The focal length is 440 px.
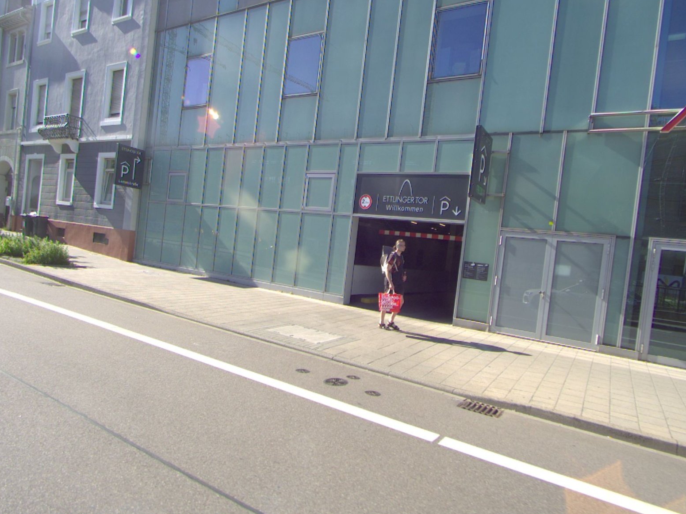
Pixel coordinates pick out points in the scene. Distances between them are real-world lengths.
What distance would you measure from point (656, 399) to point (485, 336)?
12.9 ft

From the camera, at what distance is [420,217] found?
11449 mm

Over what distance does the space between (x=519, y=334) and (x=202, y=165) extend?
1213 centimetres

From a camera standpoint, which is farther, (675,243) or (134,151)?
(134,151)

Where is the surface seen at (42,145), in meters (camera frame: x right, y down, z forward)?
(-15.10, -5.38, 22.21)

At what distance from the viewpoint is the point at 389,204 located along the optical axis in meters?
12.0

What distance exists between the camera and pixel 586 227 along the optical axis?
371 inches

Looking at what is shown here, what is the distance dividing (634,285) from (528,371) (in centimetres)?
364

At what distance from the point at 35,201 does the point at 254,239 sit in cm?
1629

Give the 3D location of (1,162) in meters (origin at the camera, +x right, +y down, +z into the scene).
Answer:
(-19.03, -5.07, 24.67)

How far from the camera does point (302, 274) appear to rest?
1344 centimetres

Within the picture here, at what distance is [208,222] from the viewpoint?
15.9m

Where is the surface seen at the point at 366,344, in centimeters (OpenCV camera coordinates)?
(45, 158, 810)

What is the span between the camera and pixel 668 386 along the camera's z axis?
697 cm

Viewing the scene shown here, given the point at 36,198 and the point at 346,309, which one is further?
the point at 36,198

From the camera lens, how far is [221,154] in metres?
15.6

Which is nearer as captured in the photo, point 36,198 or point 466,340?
point 466,340

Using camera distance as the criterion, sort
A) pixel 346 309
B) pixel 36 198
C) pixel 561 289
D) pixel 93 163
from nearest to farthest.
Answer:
pixel 561 289
pixel 346 309
pixel 93 163
pixel 36 198

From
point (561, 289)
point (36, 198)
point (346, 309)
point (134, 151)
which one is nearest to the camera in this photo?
point (561, 289)

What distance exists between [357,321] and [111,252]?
43.4 feet

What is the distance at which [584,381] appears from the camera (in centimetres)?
676

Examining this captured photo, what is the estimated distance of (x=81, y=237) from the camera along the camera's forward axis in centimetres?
1985

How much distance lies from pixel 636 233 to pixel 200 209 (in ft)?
43.7
